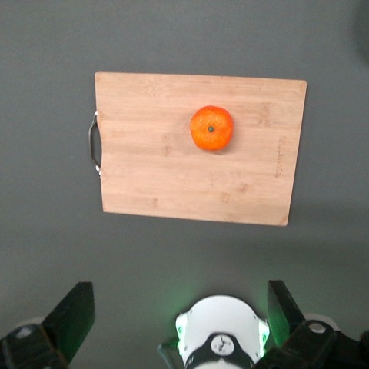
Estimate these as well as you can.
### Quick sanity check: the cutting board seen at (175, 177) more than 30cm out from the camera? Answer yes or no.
yes

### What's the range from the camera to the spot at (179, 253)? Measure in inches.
22.1in

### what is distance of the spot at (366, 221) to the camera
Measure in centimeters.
49.4cm

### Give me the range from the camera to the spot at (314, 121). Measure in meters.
0.462m

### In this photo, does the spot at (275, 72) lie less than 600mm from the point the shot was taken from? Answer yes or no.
yes

